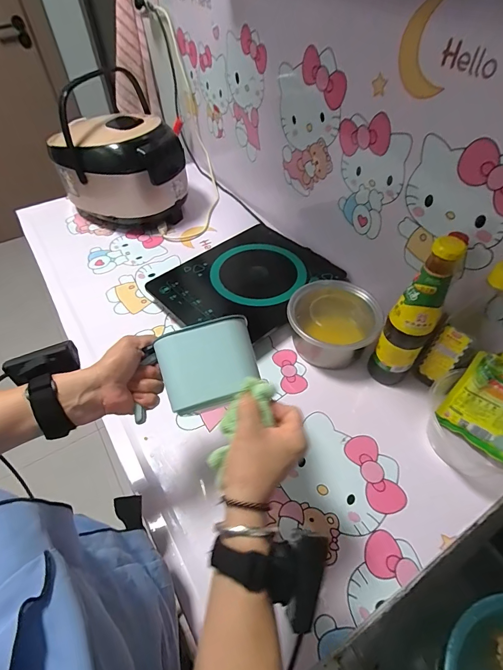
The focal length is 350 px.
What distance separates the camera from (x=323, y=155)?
0.69m

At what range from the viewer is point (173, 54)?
103.4 cm

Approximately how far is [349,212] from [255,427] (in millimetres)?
523

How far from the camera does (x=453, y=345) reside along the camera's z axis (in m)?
0.53

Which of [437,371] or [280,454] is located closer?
[280,454]

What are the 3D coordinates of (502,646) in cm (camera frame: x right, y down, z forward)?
(35.5, 44.3, 47.1)

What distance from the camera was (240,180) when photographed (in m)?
1.28

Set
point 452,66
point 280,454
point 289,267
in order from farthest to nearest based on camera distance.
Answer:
point 289,267 > point 452,66 > point 280,454

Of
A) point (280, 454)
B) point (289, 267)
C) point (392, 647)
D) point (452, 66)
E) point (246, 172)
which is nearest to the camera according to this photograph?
point (280, 454)

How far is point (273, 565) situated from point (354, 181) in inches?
24.64

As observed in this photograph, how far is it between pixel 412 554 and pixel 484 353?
1.008 ft

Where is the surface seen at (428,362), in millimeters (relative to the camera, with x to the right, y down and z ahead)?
(300, 49, 592)

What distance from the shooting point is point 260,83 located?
2.494 feet

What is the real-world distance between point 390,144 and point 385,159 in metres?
0.02

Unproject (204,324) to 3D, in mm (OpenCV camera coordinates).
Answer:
(-50, -9, 367)

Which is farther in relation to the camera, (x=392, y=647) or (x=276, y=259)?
(x=276, y=259)

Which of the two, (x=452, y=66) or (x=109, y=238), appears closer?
(x=452, y=66)

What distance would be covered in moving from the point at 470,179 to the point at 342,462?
43.5 centimetres

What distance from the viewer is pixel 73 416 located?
0.35 metres

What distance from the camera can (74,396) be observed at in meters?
0.35

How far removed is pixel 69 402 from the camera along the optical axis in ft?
1.14

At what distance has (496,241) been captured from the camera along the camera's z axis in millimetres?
487

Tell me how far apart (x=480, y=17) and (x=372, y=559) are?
25.85 inches
